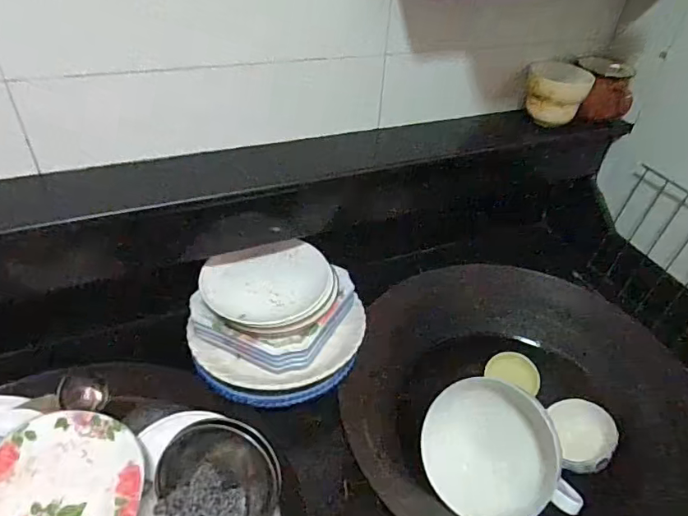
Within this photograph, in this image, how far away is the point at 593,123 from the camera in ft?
2.776

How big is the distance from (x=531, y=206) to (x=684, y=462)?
470 mm

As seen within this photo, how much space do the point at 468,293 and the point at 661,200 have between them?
36.5 cm

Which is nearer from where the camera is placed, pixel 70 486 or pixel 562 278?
pixel 70 486

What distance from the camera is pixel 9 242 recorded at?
2.200ft

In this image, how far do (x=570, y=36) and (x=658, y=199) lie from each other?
0.309 m

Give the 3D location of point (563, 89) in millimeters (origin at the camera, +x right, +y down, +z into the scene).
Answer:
(364, -278, 815)

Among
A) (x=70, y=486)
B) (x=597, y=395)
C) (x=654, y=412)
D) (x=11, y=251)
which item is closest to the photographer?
(x=70, y=486)

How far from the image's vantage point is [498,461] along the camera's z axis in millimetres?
688

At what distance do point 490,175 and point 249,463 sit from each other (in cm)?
62.4

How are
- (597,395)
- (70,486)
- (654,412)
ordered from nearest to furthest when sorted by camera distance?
(70,486) → (654,412) → (597,395)

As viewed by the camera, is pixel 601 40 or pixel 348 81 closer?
pixel 348 81

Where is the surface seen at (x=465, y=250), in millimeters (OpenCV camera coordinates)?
(235, -15, 958)

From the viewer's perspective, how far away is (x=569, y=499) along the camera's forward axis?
667mm

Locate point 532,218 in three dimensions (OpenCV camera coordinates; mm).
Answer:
(352, -73, 923)

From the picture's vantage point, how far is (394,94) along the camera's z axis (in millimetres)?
751

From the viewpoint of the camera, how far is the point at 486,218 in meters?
0.940

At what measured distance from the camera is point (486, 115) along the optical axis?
0.856 m

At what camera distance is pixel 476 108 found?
837 mm

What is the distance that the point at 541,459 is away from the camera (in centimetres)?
65.8

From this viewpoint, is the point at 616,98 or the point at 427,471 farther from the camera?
the point at 616,98

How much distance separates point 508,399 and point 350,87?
0.494 meters

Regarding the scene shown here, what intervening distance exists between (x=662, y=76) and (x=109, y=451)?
1.100m
